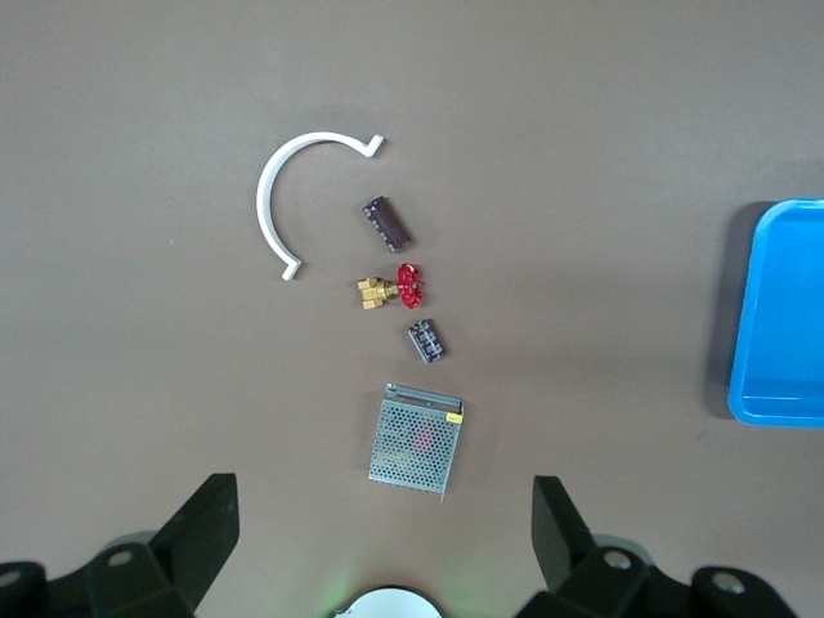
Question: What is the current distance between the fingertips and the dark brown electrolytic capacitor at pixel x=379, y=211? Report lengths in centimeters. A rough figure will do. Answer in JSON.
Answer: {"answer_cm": 44}

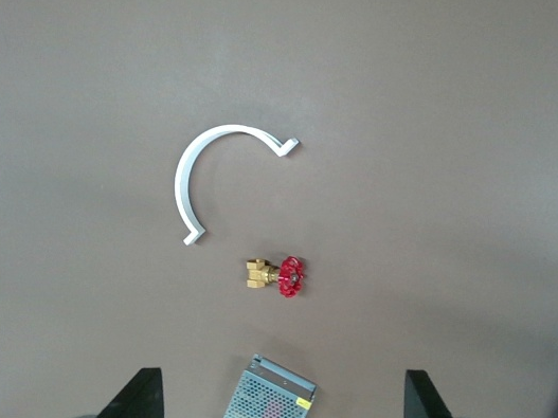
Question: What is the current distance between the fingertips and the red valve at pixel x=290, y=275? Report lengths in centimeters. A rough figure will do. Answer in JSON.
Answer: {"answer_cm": 35}

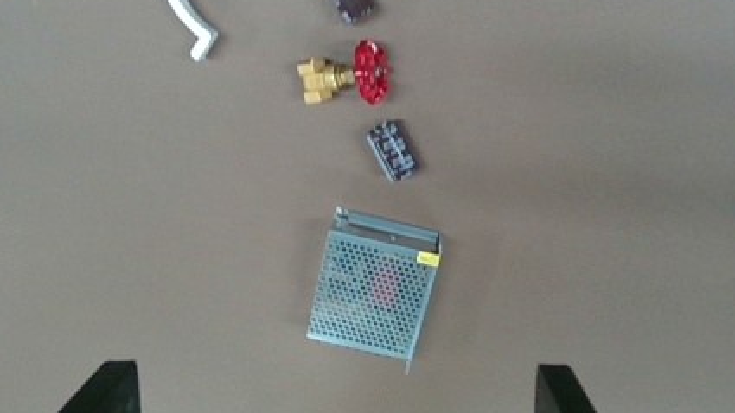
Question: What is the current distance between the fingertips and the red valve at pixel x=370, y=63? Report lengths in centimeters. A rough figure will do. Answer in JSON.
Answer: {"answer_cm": 39}

